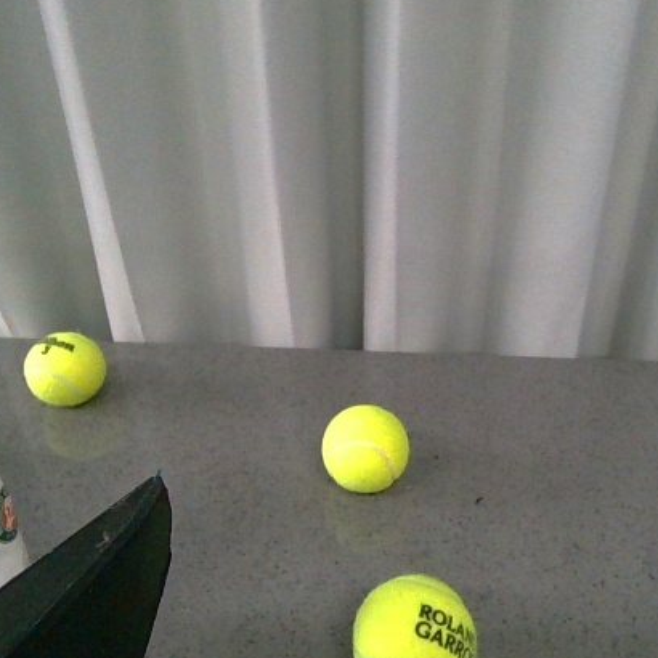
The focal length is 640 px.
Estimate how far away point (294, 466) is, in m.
0.530
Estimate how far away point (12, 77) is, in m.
0.595
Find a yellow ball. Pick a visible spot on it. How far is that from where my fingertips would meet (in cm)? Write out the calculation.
Where the fingertips would meet: at (425, 499), depth ≈ 10.0 cm
Yellow ball: at (414, 636), depth ≈ 32.6 cm
Ahead = object depth − fingertip depth = 32.6 − 10.0 = 22.6 cm
Right of the fingertips ≈ 1.2 cm
Down from the fingertips ≈ 12.1 cm
Straight-line distance = √(ahead² + right² + down²) = √(22.6² + 1.2² + 12.1²) = 25.7 cm
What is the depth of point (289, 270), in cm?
65.1
